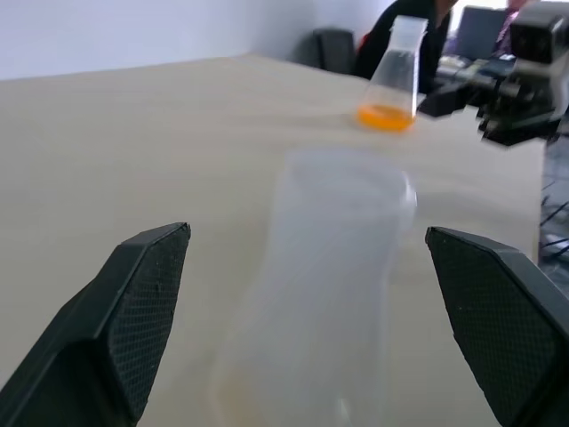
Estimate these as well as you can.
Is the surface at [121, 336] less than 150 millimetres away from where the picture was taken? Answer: yep
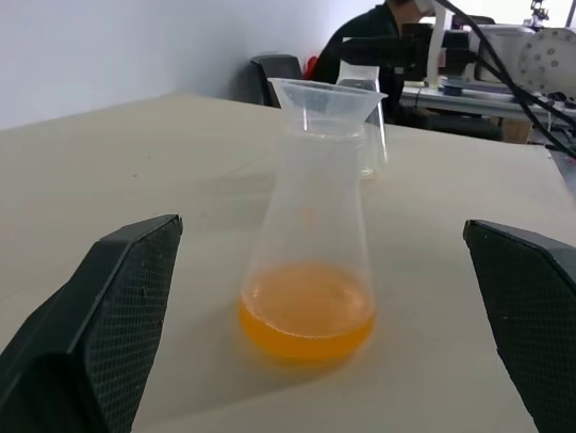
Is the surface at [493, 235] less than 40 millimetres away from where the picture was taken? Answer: nope
